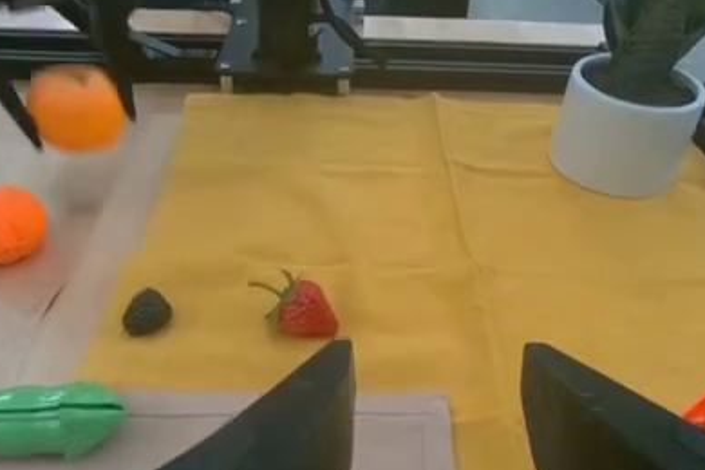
If I want to set a napkin beside the strawberry near (302, 306) on the side facing the dark berry, which side of the strawberry near (302, 306) is that in the image, left or right?
Left

If a cover slid in from the right edge of the image, would the dark berry be hidden after or before the strawberry near (302, 306)?
After

